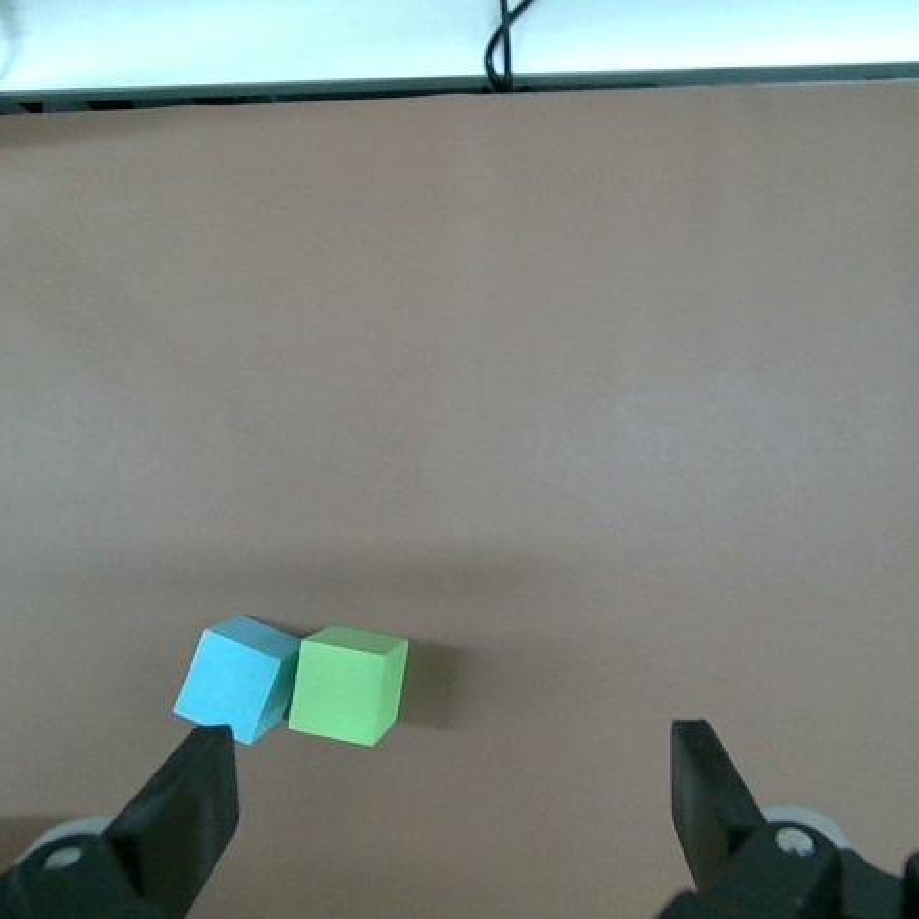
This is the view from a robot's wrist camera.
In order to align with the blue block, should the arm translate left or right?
left

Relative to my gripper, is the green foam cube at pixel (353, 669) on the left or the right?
left

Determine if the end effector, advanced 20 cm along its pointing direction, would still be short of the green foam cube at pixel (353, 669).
Yes

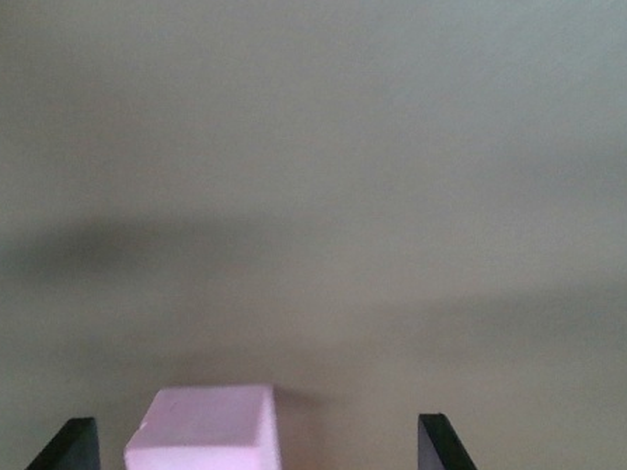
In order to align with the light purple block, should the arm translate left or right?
left

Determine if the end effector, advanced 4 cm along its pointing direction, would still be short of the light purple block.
Yes

